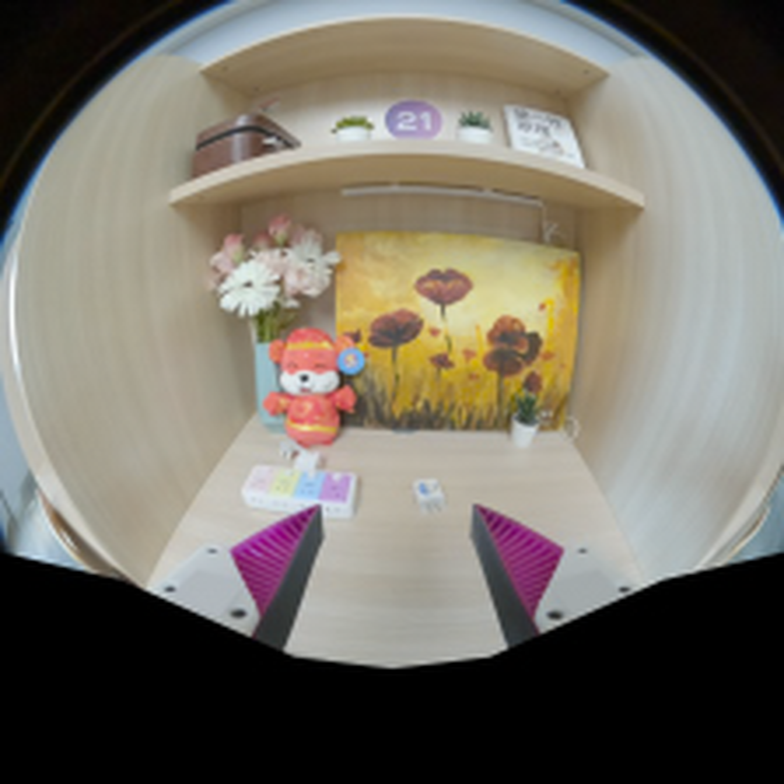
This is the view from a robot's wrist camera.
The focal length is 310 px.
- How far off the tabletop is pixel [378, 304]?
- 25.8 centimeters
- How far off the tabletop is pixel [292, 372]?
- 16.0 centimeters
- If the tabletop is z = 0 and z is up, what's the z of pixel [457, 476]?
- 0.0 centimeters
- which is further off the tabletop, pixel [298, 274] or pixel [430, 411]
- Pixel [298, 274]
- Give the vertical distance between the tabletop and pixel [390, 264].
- 33.4 centimeters
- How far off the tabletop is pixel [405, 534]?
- 0.0 centimeters
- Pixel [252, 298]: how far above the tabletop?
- 30.4 centimeters
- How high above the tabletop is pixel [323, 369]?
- 15.9 centimeters
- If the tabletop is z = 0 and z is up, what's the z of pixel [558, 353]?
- 17.9 centimeters
